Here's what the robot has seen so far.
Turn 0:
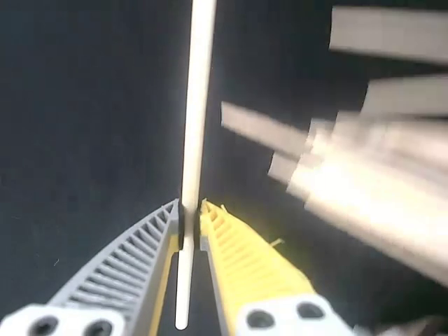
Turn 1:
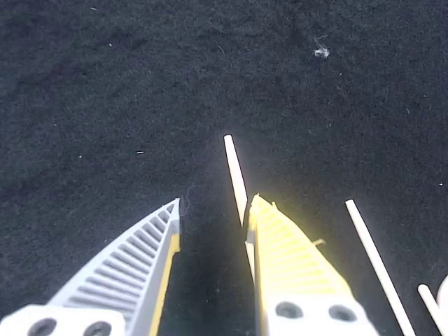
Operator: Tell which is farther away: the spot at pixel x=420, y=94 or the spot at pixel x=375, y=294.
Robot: the spot at pixel x=420, y=94
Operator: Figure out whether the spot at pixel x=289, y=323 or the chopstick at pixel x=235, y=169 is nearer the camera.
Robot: the spot at pixel x=289, y=323
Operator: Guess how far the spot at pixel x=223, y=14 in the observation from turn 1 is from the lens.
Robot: 16.6 centimeters
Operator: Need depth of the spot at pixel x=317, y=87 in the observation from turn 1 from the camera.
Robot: 17.8 centimeters
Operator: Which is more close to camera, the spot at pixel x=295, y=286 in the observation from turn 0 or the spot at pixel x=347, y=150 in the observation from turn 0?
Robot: the spot at pixel x=295, y=286 in the observation from turn 0
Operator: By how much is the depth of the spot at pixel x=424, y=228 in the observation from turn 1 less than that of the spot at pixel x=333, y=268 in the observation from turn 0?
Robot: 4.4 centimeters
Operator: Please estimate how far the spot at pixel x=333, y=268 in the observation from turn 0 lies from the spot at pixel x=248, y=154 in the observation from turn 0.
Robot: 10.3 centimeters
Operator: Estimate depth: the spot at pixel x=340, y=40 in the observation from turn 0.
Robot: 20.3 centimeters
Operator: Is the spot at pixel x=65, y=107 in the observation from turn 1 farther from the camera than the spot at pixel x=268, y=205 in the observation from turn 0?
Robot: no
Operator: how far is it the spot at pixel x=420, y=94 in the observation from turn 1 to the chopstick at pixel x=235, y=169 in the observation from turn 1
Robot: 13.3 centimeters
